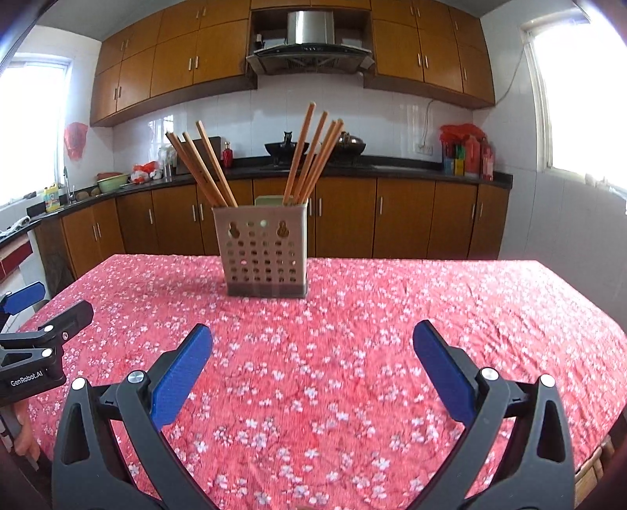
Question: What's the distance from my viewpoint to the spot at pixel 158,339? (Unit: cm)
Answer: 25.5 cm

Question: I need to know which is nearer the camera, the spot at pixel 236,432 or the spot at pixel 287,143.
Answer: The spot at pixel 236,432

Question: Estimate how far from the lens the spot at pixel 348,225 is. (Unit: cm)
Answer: 149.8 cm

